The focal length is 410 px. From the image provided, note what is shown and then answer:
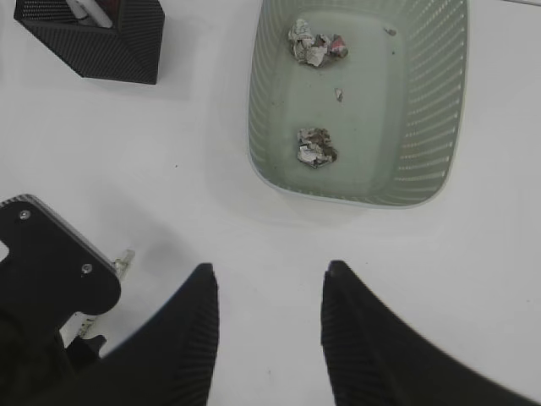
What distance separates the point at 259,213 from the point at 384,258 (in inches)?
4.76

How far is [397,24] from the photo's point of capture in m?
0.401

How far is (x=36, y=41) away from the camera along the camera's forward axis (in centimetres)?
39.8

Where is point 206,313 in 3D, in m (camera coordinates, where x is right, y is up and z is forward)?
(-0.015, -0.029, 0.096)

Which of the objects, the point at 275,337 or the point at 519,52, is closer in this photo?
the point at 275,337

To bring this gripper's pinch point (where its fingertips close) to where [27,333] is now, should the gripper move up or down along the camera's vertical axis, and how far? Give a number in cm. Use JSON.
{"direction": "down", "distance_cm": 4.6}

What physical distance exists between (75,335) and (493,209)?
1.288 ft

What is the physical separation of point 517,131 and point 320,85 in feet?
0.633

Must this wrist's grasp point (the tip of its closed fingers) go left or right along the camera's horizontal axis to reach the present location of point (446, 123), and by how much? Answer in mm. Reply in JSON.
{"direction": "right", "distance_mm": 135}

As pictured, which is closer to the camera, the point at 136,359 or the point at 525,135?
the point at 136,359

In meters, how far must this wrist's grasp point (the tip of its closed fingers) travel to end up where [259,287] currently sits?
0.262

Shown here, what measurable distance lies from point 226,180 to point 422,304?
0.210 metres

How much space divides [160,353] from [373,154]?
34.3 cm

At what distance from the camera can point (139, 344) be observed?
7.6 centimetres

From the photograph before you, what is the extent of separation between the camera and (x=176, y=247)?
0.377m

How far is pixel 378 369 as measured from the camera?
0.068 m

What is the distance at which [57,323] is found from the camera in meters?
0.210

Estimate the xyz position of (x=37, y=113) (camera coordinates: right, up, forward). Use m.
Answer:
(-0.218, 0.068, 0.390)

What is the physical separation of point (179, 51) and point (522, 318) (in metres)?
0.402

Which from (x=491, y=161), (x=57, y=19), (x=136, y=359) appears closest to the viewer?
(x=136, y=359)

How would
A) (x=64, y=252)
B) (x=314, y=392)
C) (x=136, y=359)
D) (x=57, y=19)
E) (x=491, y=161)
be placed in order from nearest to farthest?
(x=136, y=359)
(x=64, y=252)
(x=57, y=19)
(x=314, y=392)
(x=491, y=161)

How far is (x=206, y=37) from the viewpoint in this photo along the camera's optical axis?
0.403m

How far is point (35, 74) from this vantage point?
1.293 feet

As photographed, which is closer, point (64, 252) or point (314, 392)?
point (64, 252)

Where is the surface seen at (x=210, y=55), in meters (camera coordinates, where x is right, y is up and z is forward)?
(-0.059, 0.126, 0.401)

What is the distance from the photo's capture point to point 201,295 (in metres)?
0.094

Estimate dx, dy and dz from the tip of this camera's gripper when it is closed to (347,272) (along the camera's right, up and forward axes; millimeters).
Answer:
(21, 3, -14)
